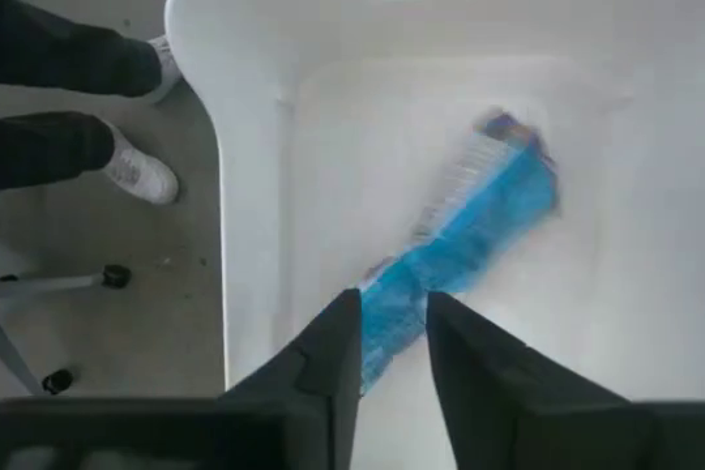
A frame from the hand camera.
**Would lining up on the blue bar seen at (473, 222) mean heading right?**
yes

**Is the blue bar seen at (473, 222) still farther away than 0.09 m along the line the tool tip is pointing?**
no

